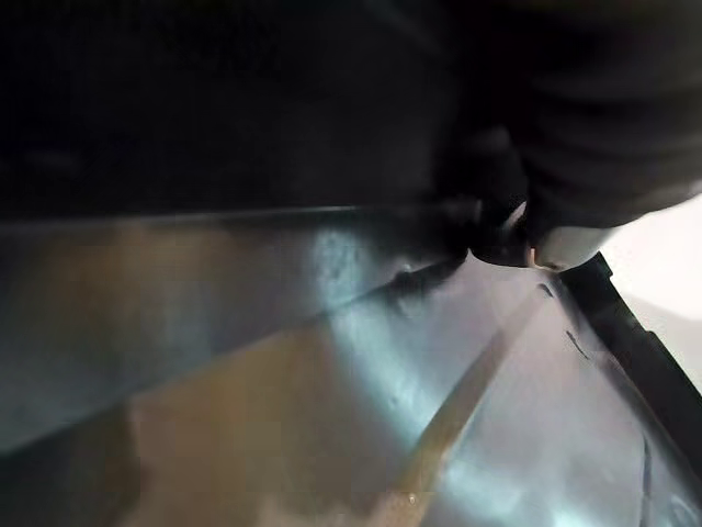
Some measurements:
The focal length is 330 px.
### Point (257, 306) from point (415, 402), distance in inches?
~1.8 inches

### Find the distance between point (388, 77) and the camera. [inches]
~2.4 inches

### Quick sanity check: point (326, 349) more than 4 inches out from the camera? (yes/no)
no

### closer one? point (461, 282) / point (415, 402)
point (415, 402)

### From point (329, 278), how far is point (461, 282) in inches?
~2.1 inches

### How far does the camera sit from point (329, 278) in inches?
~3.2 inches

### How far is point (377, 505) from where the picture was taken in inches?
~2.5 inches

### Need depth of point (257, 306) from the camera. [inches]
~2.6 inches

